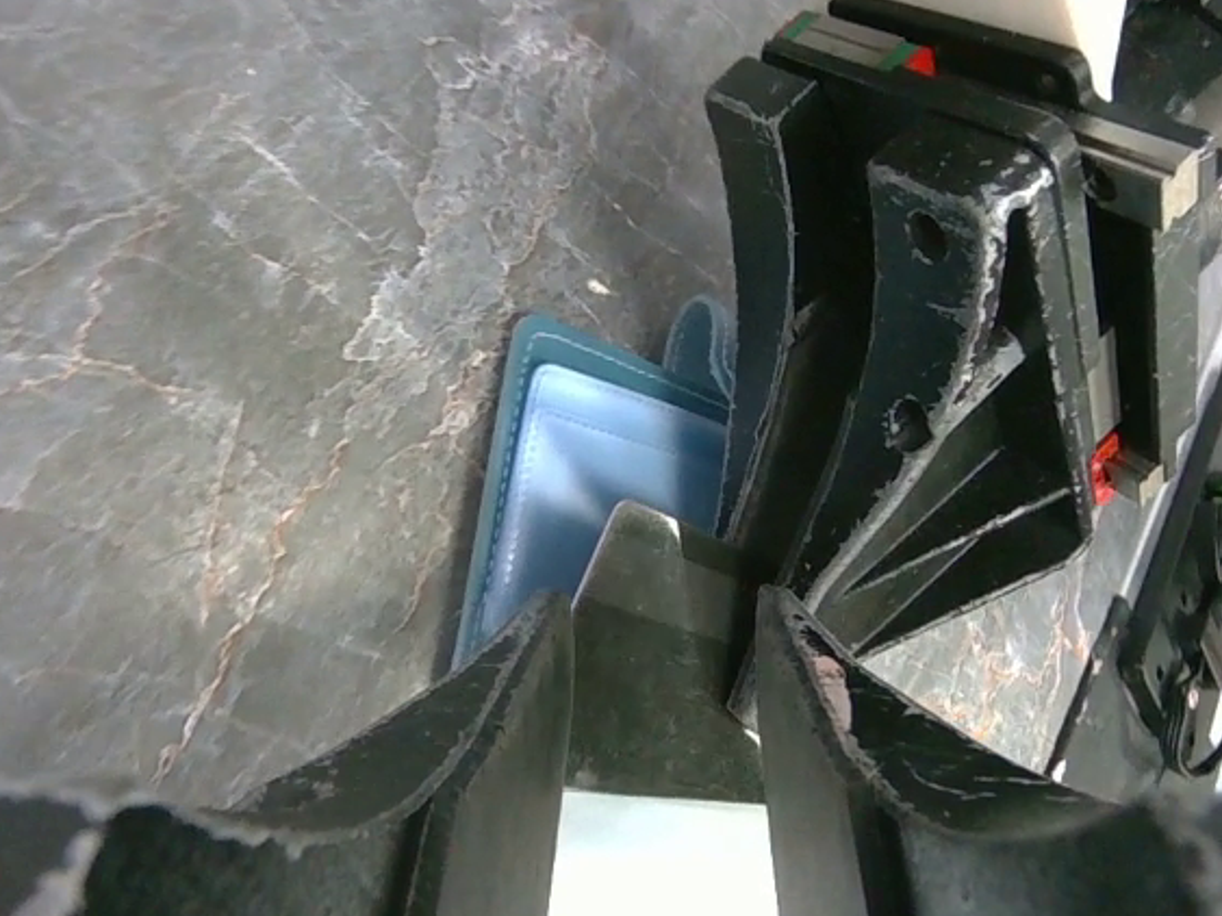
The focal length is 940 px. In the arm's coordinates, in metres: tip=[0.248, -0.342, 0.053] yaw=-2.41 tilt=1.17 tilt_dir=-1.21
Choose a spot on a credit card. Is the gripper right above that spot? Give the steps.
Credit card: at (669, 641)
Going straight down, the gripper lands at: (511, 614)
Error right in the picture ~ 0.021 m
Error up in the picture ~ -0.005 m
Picture right, in the arm's axes = (cos(yaw), sin(yaw)) = (cos(-2.41), sin(-2.41)) = (-0.744, -0.668)
Picture up, in the arm's axes = (-sin(yaw), cos(yaw)) = (0.668, -0.744)
Move = error right * picture right + error up * picture up = 0.021 * (-0.744, -0.668) + (-0.005) * (0.668, -0.744) = (-0.019, -0.010) m
New position = tip + move = (0.248, -0.342) + (-0.019, -0.010) = (0.229, -0.352) m
Distance to move = sqrt((-0.019)**2 + (-0.010)**2) = 0.021 m
Lined up (within 0.02 m)? 0.021 >= 0.02, so no
